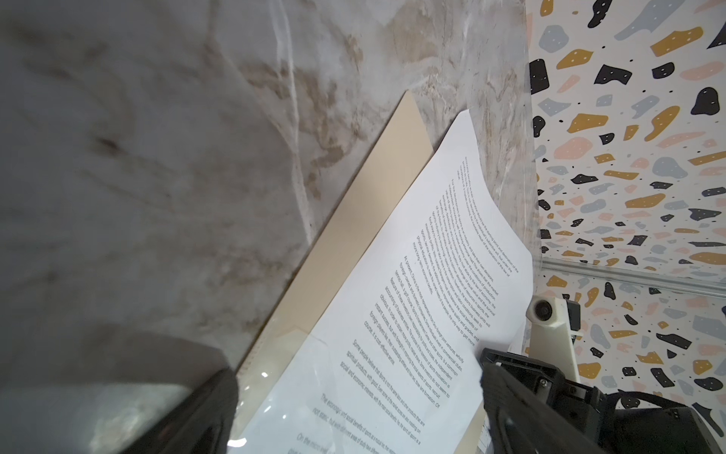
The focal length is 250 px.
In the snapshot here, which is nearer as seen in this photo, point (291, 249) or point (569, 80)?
point (291, 249)

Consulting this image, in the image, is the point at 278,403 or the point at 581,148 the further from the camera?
the point at 581,148

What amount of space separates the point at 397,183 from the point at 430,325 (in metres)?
0.123

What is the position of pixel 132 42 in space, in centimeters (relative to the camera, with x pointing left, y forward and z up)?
(5.9, 6.7, 4.8)

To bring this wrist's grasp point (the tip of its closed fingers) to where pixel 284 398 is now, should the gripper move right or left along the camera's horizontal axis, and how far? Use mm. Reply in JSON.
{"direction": "left", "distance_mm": 33}

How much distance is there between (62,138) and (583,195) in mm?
802

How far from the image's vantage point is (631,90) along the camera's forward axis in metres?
0.388

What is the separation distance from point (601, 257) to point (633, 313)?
0.164m

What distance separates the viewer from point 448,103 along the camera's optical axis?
0.203 meters

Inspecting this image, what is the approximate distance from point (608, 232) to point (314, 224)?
34.01 inches

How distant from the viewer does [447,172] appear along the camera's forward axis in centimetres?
21.5

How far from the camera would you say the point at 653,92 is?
38.1 cm

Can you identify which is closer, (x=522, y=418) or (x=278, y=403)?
(x=522, y=418)

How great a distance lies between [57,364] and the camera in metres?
0.064

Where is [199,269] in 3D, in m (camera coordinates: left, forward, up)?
(0.053, 0.085, -0.010)

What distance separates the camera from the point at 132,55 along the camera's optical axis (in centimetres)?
6.7

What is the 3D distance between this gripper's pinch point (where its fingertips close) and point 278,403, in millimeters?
44

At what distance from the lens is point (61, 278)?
0.206 ft

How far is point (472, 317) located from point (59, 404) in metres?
0.316

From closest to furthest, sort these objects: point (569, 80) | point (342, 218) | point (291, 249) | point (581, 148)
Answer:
point (291, 249), point (342, 218), point (569, 80), point (581, 148)

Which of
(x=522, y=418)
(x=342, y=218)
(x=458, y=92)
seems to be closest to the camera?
(x=522, y=418)

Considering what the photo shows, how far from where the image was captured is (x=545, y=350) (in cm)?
27.9

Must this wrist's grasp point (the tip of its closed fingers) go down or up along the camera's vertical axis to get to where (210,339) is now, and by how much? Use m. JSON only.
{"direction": "up", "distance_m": 0.018}

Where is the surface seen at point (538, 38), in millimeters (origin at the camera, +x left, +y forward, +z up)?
(-267, 377, 277)

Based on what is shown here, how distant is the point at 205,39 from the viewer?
79mm

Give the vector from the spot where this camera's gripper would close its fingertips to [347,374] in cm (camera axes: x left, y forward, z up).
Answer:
(0.5, 5.4, -2.3)

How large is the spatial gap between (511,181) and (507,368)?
0.860 ft
